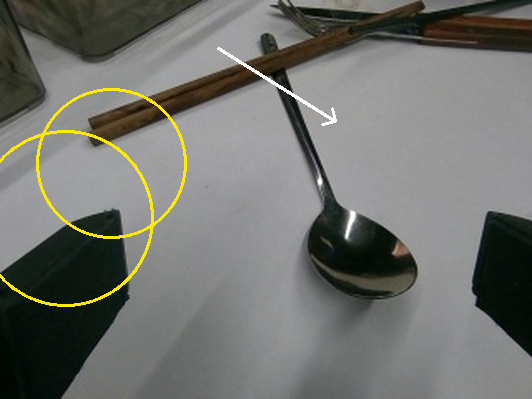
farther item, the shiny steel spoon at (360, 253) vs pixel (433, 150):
pixel (433, 150)
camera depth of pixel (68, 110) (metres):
0.18
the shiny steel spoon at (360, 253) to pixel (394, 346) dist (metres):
0.03
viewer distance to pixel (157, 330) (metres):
0.12
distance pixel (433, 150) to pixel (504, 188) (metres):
0.04
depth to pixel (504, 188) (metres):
0.17
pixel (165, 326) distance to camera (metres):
0.12
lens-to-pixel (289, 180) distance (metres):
0.16
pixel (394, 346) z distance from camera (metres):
0.12
